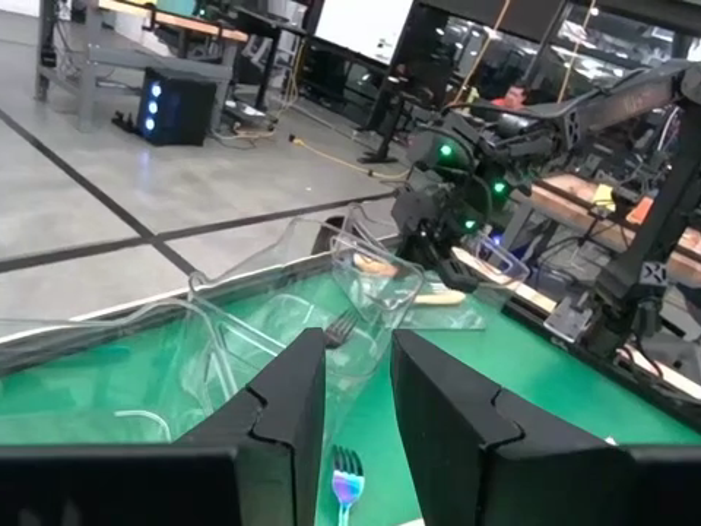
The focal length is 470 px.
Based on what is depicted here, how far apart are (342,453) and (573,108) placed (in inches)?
18.20

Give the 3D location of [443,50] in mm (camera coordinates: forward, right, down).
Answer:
(4612, 877, -2037)

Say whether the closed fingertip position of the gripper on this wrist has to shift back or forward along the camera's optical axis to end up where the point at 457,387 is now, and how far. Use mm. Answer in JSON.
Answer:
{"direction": "back", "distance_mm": 34}

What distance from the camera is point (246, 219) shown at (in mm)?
2629

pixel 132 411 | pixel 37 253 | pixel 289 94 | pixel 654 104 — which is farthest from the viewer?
pixel 289 94

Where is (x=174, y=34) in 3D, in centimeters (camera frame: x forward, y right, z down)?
(350.0, -134.3, -174.1)

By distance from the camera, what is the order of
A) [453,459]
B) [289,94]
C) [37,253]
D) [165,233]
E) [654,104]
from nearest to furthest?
[453,459] → [654,104] → [37,253] → [165,233] → [289,94]

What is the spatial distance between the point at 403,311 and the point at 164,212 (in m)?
2.050

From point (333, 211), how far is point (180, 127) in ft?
3.949

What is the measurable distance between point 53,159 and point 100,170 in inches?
9.66

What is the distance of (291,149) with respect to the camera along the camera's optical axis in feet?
13.427

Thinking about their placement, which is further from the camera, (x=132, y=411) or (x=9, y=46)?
(x=9, y=46)

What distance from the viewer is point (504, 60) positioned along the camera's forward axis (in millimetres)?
4361

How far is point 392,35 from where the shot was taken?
481.2cm

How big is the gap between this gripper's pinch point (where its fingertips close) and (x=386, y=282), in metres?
0.582

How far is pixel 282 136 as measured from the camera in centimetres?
437.3

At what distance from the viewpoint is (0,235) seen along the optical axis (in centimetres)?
177.0

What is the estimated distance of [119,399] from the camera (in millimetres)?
373

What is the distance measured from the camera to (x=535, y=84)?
4.409 metres

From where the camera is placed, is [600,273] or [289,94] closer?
[600,273]

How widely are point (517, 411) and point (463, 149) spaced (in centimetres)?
51.0

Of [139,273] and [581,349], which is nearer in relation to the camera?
[581,349]

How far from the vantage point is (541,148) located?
0.552m

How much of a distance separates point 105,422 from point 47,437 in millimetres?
41

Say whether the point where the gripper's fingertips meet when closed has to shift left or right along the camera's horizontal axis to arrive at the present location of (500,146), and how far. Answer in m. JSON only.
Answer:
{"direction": "right", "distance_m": 0.168}

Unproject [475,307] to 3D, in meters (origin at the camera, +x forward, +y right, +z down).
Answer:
(0.747, 0.191, 0.069)

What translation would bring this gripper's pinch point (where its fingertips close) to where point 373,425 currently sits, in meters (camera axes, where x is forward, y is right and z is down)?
(0.347, 0.019, 0.137)
